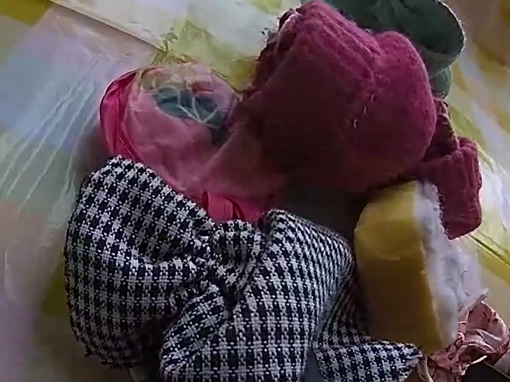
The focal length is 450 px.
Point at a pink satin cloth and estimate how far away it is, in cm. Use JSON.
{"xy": [167, 117], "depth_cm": 14.4}
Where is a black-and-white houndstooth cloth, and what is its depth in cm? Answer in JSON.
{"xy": [228, 306], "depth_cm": 9.9}
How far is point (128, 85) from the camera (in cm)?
15.0
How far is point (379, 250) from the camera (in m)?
0.14
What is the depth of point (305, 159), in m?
0.16
